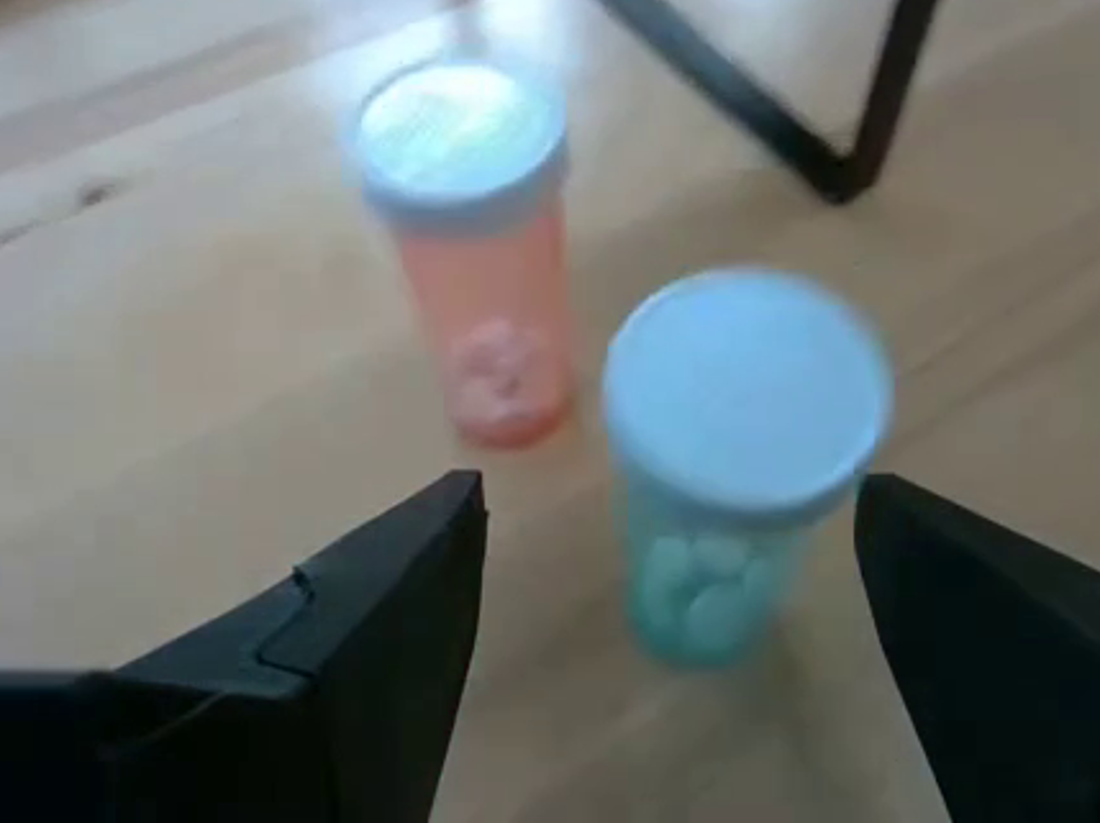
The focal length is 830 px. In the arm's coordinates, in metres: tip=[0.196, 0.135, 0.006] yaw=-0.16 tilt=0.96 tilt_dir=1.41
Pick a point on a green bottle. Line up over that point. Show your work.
Green bottle: pixel (732, 470)
Where the gripper would land: (690, 512)
Offset right in the image: about 0.002 m
Offset up in the image: about -0.008 m (as if seen from straight overhead; perspective puts the point's pixel above the landing spot)
Image right, in the arm's axes = (cos(yaw), sin(yaw)) = (cos(-0.16), sin(-0.16)) = (0.987, -0.159)
Image up, in the arm's axes = (-sin(yaw), cos(yaw)) = (0.159, 0.987)
Move = offset right * image right + offset up * image up = 0.002 * (0.987, -0.159) + (-0.008) * (0.159, 0.987) = (0.001, -0.008) m
Goal = tip + move = (0.196, 0.135) + (0.001, -0.008) = (0.197, 0.127) m
Distance to move = sqrt(0.001^2 + (-0.008)^2) = 0.008 m
Already lined up (within 0.02 m)? 0.008 < 0.02, so yes
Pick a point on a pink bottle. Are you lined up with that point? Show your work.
Pink bottle: pixel (475, 255)
Where the gripper would land: (690, 512)
Offset right in the image: about -0.027 m
Offset up in the image: about 0.021 m
Image right, in the arm's axes = (cos(yaw), sin(yaw)) = (cos(-0.16), sin(-0.16)) = (0.987, -0.159)
Image up, in the arm's axes = (-sin(yaw), cos(yaw)) = (0.159, 0.987)
Move = offset right * image right + offset up * image up = -0.027 * (0.987, -0.159) + 0.021 * (0.159, 0.987) = (-0.023, 0.025) m
Goal = tip + move = (0.196, 0.135) + (-0.023, 0.025) = (0.173, 0.160) m
Distance to move = sqrt((-0.023)^2 + 0.025^2) = 0.034 m
Lined up (within 0.02 m)? 0.034 >= 0.02, so no
